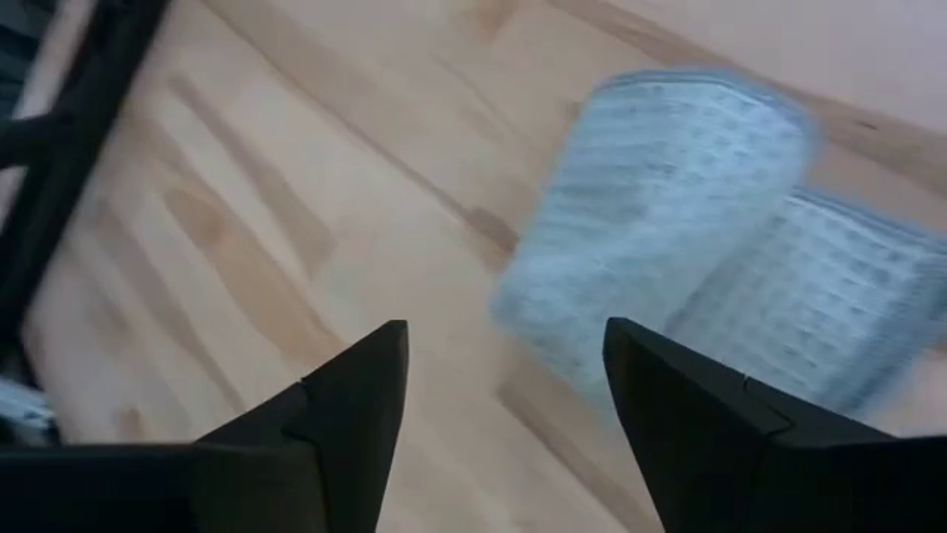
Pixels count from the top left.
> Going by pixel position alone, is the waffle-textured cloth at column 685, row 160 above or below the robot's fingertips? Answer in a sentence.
In the photo, the waffle-textured cloth at column 685, row 160 is above the robot's fingertips.
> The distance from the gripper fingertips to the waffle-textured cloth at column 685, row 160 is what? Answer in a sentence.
The gap from the gripper tips to the waffle-textured cloth at column 685, row 160 is around 72 millimeters.
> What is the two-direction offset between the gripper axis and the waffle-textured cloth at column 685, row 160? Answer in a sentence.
In the gripper's own frame, pointing the fingers straight at the waffle-textured cloth at column 685, row 160 calls for a shift of 49 millimeters to the right and 36 millimeters up.
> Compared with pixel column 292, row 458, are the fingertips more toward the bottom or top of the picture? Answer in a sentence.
The fingertips are nearer the top of the picture than pixel column 292, row 458.
